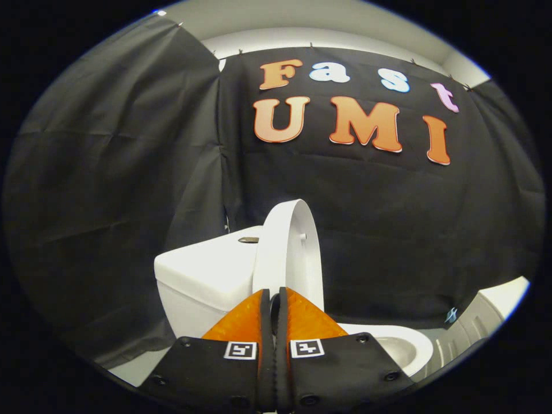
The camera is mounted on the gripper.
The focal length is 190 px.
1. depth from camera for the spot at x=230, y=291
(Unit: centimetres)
15.8 cm
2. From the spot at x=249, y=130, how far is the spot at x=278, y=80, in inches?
16.8 in
